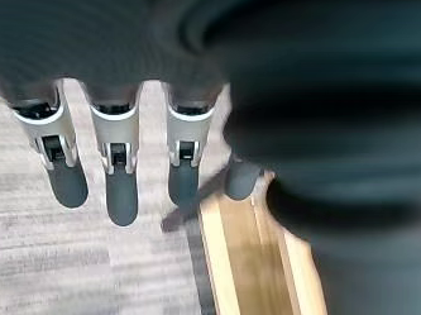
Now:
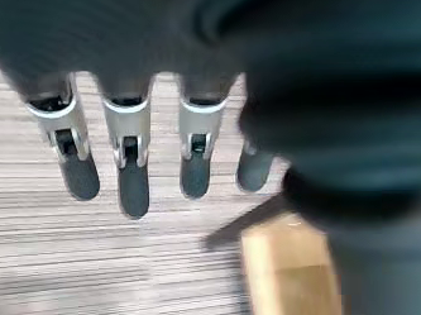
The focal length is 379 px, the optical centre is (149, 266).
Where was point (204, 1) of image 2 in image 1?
on the gripper
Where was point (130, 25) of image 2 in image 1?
on the gripper
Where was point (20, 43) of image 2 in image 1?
on the gripper
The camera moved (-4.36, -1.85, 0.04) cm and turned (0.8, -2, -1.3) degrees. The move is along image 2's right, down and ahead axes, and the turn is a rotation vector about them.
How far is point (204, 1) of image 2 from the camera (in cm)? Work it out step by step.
Match in image 1: it moves with the camera, so can't triangulate
Depth ≈ 5.1 cm
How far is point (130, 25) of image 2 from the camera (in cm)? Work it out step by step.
Match in image 1: it moves with the camera, so can't triangulate
Depth ≈ 6.1 cm
